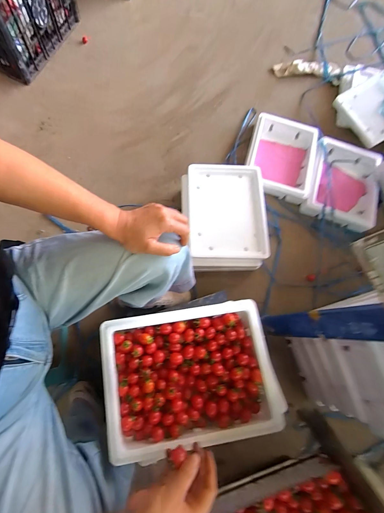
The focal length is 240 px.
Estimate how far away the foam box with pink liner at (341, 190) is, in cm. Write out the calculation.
Endpoints: (359, 147), (335, 223)
Actual size ≈ 31.6 cm
Apparent size = √((359 − 335)² + (223 − 147)²) = 80 px
Depth = focal length × actual size / apparent size = 240 × 31.6 / 80 = 94.8 cm
